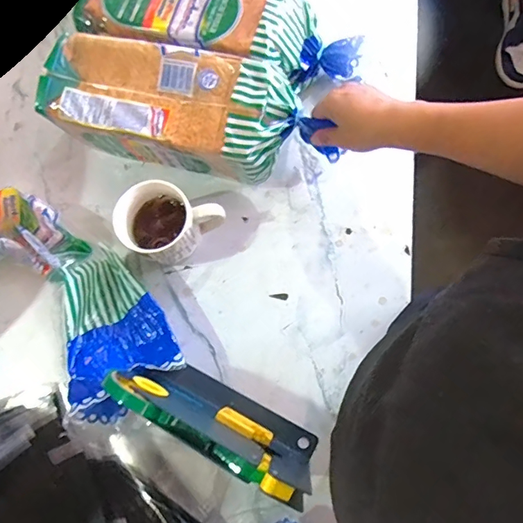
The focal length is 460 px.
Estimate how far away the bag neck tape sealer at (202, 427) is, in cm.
46.2
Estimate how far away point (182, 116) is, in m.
0.51
